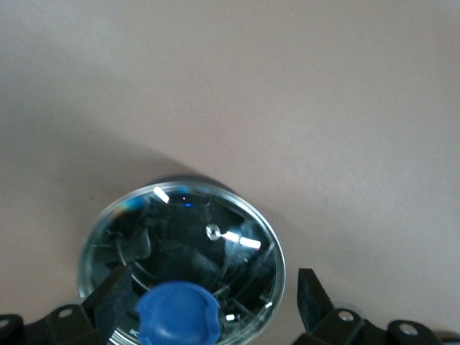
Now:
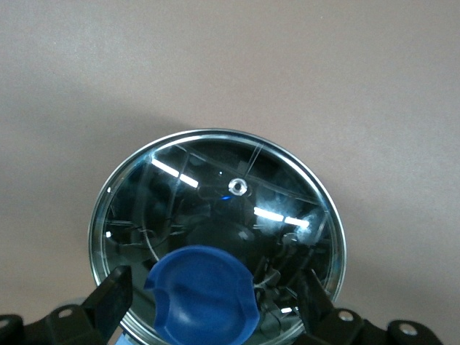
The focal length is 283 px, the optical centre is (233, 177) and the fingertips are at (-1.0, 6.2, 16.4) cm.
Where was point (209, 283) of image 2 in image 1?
[185, 308]
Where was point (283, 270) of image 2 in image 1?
[233, 285]
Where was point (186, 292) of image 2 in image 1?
[167, 313]
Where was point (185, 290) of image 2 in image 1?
[166, 312]
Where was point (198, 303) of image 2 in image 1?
[174, 322]
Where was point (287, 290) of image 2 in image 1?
[233, 301]
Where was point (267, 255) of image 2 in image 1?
[222, 274]
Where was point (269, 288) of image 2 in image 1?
[220, 300]
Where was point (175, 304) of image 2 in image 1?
[157, 322]
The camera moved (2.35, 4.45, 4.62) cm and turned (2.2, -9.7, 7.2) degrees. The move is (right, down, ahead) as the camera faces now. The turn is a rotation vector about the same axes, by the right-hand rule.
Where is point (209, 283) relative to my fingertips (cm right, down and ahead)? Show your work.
In image 1: (185, 308)
Lens distortion: small
Corrected for the turn = (185, 308) rotated by (-2.2, 9.7, -7.2) degrees = (250, 322)
Shift in x = 250 - 209 = 41 px
Pixels from centre = 250 - 233 = 17 px
Depth = (focal length × move right - pixels from centre × move ahead) / shift = (283 × 2.35 - 17 × 4.62) / 41 = (665.05 - 78.54) / 41 = 586.51 / 41 = 14.3 cm
Right of the camera = (x - centre x) × depth / focal length = (209 - 233) × 14.3 / 283 = -1.2 cm
Down from the camera = (y - centre y) × depth / focal length = (283 - 177) × 14.3 / 283 = 5.4 cm
Offset = (right, down, depth) - fingertips = (-1.2, 5.4, 14.3) - (-1.0, 6.2, 16.4) = (-0.2, -0.8, -2.1) cm
Would the fingertips close on that exact spot? maybe
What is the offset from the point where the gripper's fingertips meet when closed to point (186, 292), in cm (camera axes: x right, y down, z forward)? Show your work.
In image 1: (167, 313)
Lens distortion: small
Corrected for the turn = (167, 313) rotated by (-2.2, 9.7, -7.2) degrees = (233, 328)
Shift in x = 233 - 186 = 47 px
Pixels from centre = 233 - 233 = 0 px
Depth = (focal length × move right - pixels from centre × move ahead) / shift = (283 × 2.35 - 0 × 4.62) / 47 = (665.05 - 0) / 47 = 665.05 / 47 = 14.1 cm
Right of the camera = (x - centre x) × depth / focal length = (186 - 233) × 14.1 / 283 = -2.3 cm
Down from the camera = (y - centre y) × depth / focal length = (292 - 177) × 14.1 / 283 = 5.7 cm
Offset = (right, down, depth) - fingertips = (-2.3, 5.7, 14.1) - (-1.0, 6.2, 16.4) = (-1.3, -0.5, -2.3) cm
Would the fingertips close on that exact spot? yes
